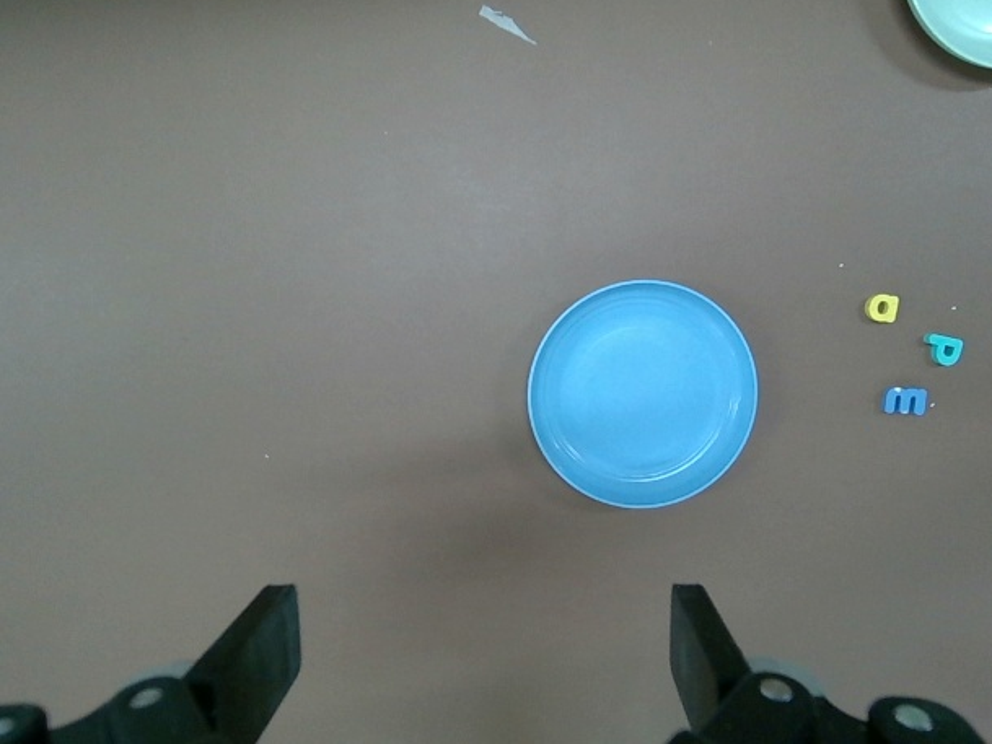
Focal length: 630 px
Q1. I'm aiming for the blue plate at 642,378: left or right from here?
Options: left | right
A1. right

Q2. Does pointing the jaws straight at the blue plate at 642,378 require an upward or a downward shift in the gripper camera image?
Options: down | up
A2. up

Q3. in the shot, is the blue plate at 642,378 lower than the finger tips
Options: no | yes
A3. no

